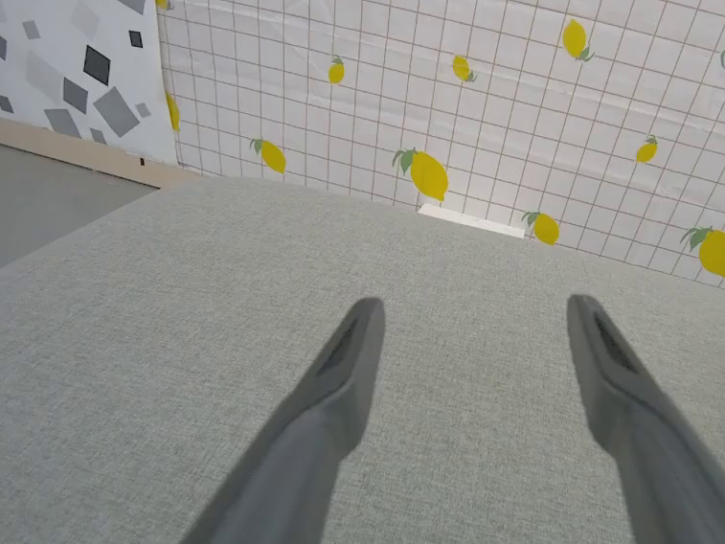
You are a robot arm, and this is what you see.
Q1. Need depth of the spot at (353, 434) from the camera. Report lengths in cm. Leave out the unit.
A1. 8.6

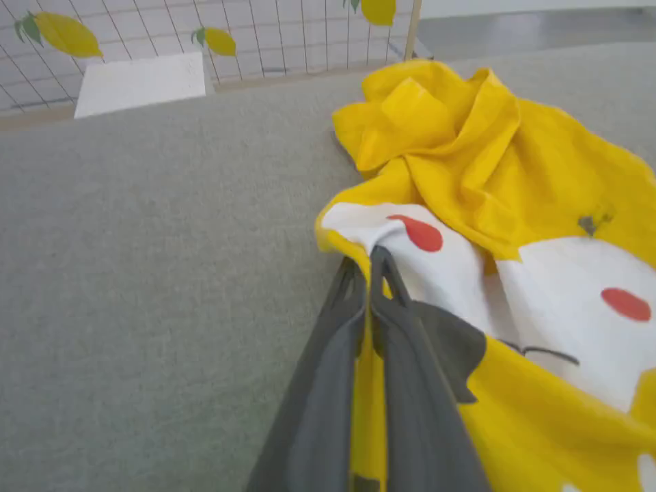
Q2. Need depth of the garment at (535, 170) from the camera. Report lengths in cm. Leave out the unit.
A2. 18.6

